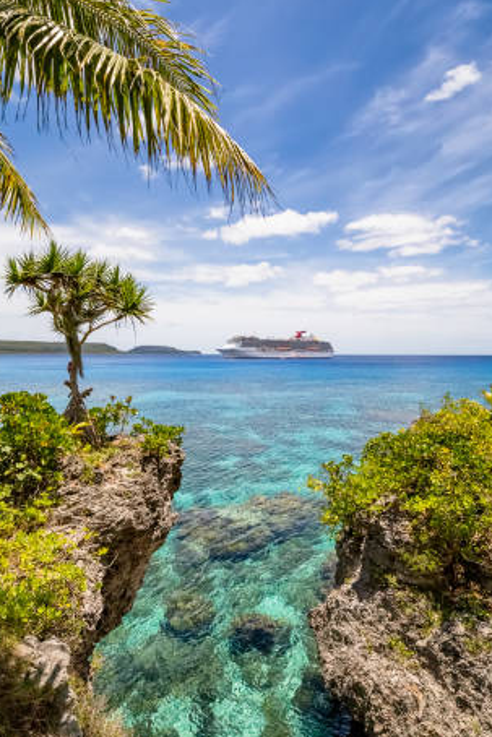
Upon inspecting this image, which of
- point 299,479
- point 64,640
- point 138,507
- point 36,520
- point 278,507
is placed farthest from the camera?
point 299,479

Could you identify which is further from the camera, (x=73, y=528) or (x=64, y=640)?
(x=73, y=528)

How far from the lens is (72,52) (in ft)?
11.3

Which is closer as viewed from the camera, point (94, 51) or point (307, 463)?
point (94, 51)

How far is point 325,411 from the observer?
37.0m

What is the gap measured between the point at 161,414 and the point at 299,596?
24843mm

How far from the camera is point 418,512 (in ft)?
18.3

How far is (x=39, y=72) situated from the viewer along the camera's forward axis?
356 centimetres

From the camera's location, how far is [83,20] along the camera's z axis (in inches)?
147

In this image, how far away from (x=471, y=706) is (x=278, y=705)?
14.0 feet

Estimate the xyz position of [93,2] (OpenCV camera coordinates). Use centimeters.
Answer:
(-161, -385, 367)

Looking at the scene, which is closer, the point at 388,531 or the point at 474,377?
the point at 388,531

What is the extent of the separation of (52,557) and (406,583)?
15.3 feet

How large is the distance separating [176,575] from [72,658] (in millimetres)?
6886

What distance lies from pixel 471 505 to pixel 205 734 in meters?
6.00

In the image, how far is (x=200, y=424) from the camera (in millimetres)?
30257

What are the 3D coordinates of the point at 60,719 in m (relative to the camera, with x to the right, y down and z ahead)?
(-1.81, 3.40, 3.77)

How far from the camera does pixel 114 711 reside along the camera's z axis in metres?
6.75

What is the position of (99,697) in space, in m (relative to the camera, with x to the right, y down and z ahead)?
(-2.52, 5.59, 6.64)

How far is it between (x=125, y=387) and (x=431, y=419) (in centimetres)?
5277

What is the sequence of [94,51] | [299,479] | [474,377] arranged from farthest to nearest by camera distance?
[474,377] > [299,479] > [94,51]

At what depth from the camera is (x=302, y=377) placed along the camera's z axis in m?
79.4

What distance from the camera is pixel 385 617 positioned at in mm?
5456
